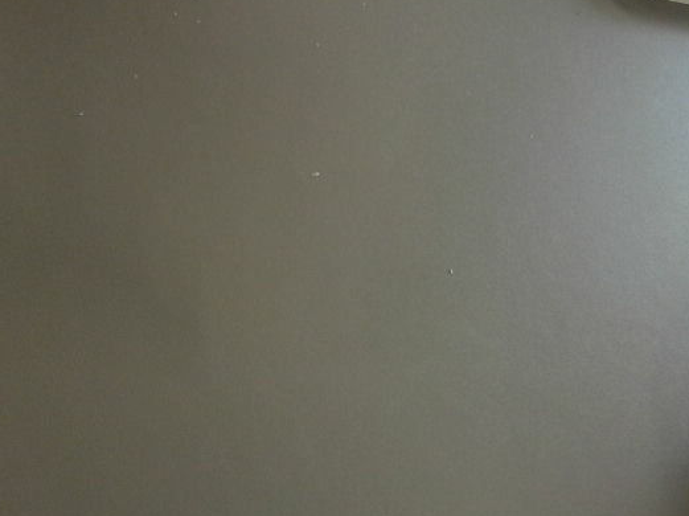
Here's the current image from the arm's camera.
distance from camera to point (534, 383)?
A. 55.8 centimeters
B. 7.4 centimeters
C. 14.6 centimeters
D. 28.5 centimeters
D
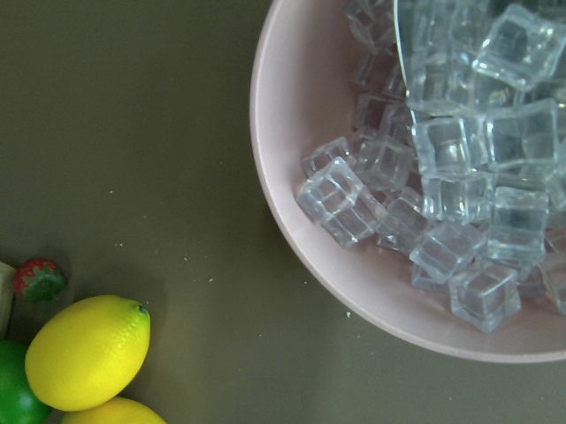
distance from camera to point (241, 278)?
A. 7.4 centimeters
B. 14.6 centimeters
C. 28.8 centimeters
C
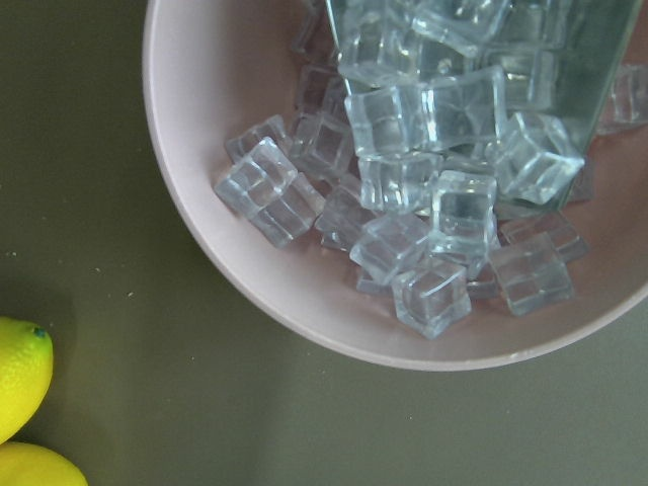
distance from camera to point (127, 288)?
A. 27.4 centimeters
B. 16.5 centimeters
A
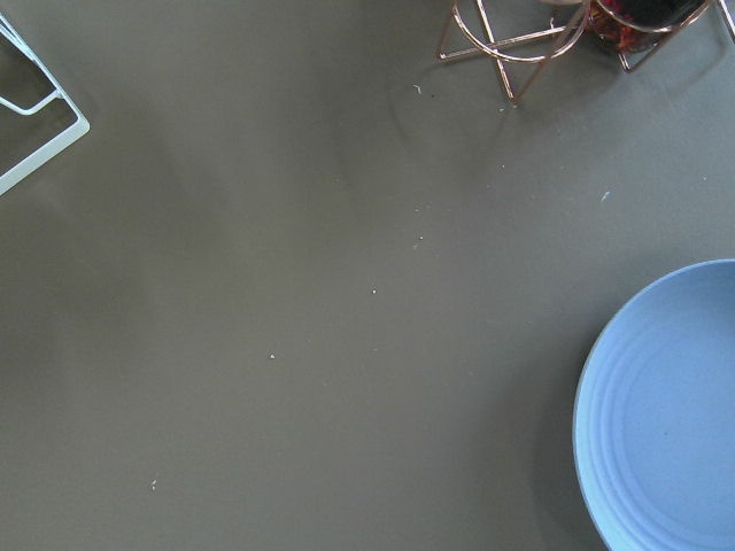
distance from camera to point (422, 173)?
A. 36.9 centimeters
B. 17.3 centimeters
A
